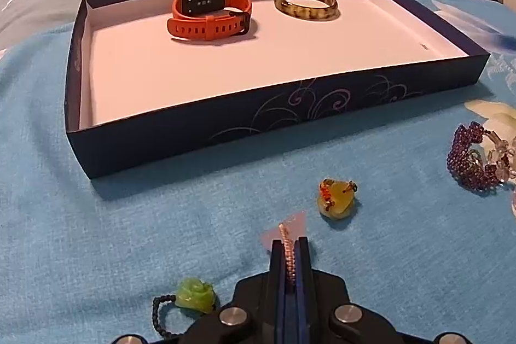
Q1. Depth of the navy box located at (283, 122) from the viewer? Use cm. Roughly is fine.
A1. 18 centimetres.

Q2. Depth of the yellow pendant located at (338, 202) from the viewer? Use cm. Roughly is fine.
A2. 15 centimetres.

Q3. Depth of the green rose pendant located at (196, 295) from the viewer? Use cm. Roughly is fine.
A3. 11 centimetres.

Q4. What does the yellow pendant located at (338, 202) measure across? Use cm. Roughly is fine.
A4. 2 centimetres.

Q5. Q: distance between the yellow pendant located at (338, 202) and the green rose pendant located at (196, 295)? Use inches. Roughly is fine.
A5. 3 inches.

